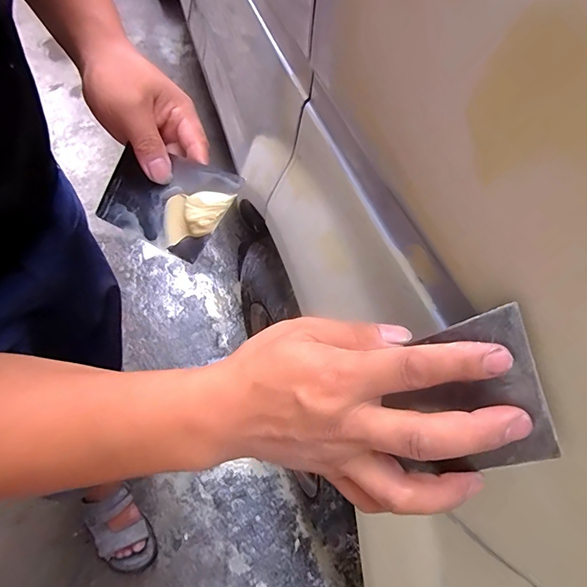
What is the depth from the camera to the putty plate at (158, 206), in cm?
32.5
